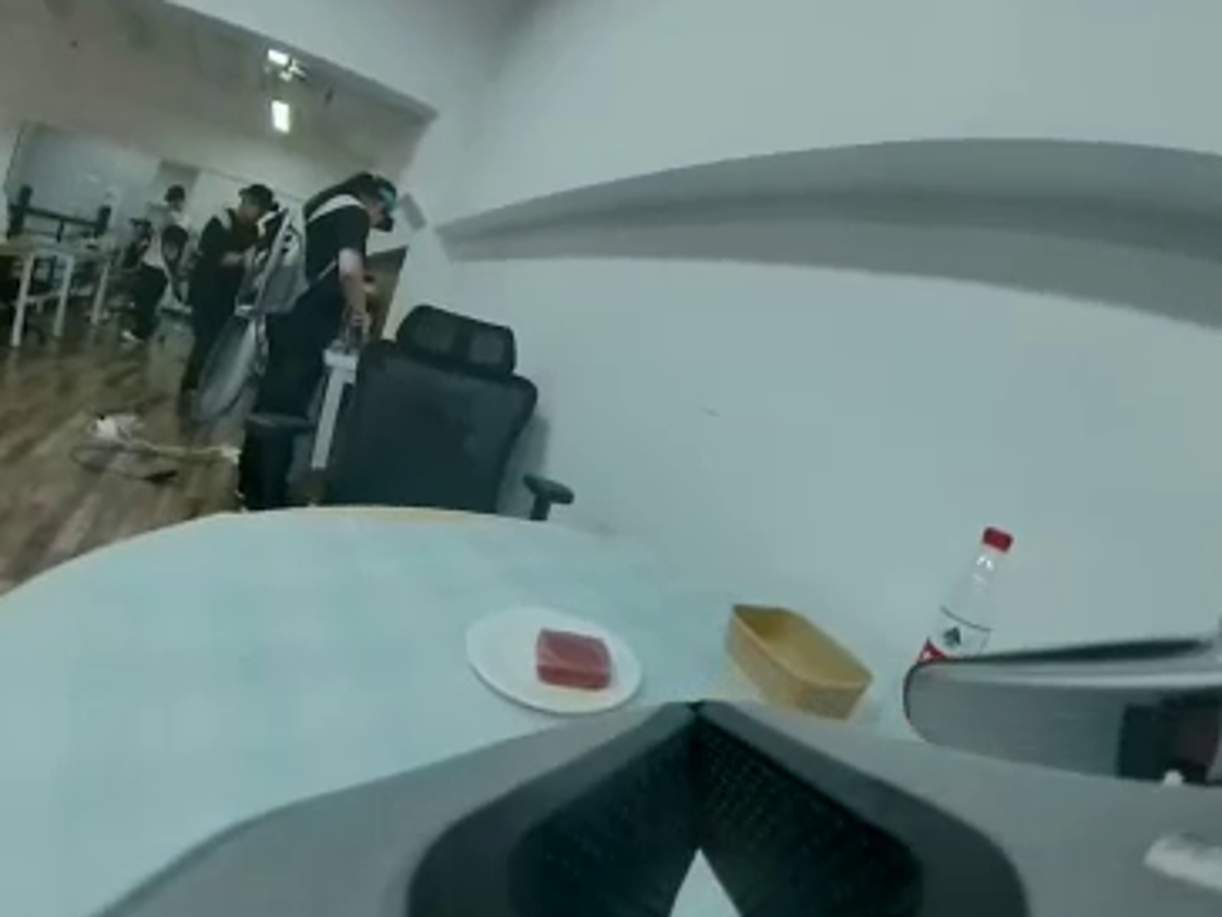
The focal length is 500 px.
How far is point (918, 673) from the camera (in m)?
0.152
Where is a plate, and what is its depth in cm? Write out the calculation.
Location: (501, 646)
Edge pixels: (469, 641), (639, 683)
Size in pixels = sqrt((639 - 469)^2 + (683 - 641)^2) = 175 px
True size: about 15.2 cm
Distance = focal length * true size / size in pixels = 500 * 15.2 / 175 = 43.4 cm
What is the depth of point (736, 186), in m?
1.033
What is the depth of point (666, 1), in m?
1.227
